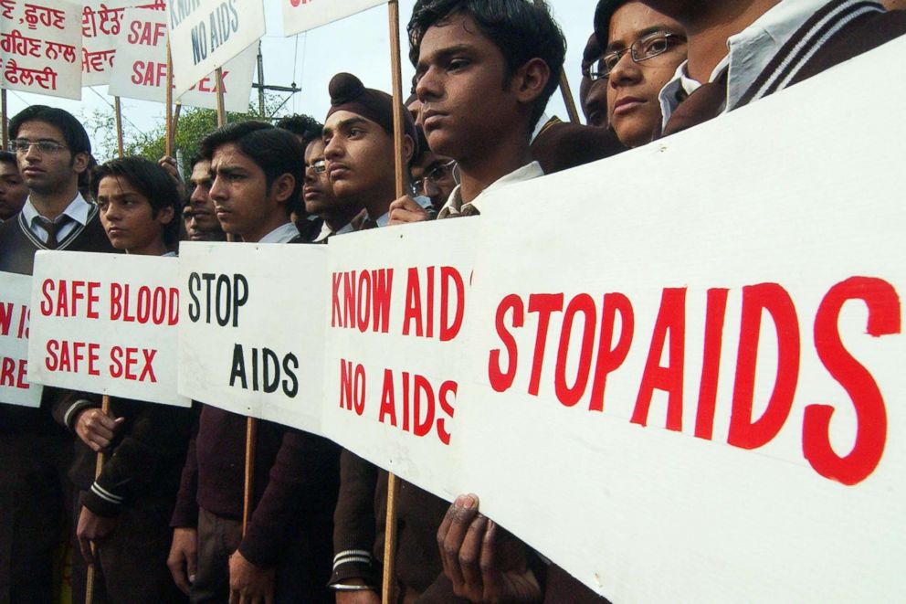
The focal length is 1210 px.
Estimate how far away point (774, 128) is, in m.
1.170
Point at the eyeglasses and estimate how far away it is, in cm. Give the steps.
Location: (637, 52)
Opposite edges: (588, 73), (684, 36)
Size in pixels = √((684 − 588)² + (73 − 36)²) = 103 px
Physical size ≈ 15.3 cm
Distance = focal length × physical size ÷ size in pixels = 1210 × 15.3 ÷ 103 = 179.7 cm
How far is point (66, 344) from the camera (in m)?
2.412
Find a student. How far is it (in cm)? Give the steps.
Location: (364, 148)
Opposite edges: (355, 77), (373, 227)
Size in pixels = √((373 − 355)² + (227 − 77)²) = 151 px
Physical size ≈ 28.9 cm
Distance = focal length × physical size ÷ size in pixels = 1210 × 28.9 ÷ 151 = 231.6 cm
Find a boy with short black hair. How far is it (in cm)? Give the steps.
Location: (219, 436)
Opposite edges: (256, 121), (256, 600)
Size in pixels = 600 − 121 = 479 px
Physical size ≈ 84.2 cm
Distance = focal length × physical size ÷ size in pixels = 1210 × 84.2 ÷ 479 = 212.7 cm
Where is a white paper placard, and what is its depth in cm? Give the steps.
Location: (398, 345)
Opposite edges: (398, 474), (401, 227)
Size in pixels = √((401 − 398)² + (474 − 227)²) = 247 px
Physical size ≈ 34.1 cm
Distance = focal length × physical size ÷ size in pixels = 1210 × 34.1 ÷ 247 = 167.0 cm
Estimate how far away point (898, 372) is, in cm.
108.9
